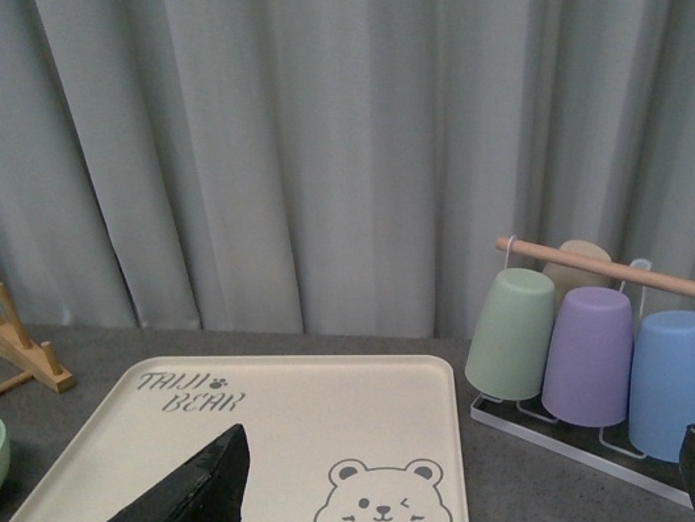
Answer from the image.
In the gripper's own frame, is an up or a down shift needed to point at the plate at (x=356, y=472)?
down
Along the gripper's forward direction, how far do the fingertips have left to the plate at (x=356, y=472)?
about 0.269 metres
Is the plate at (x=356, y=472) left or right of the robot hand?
left
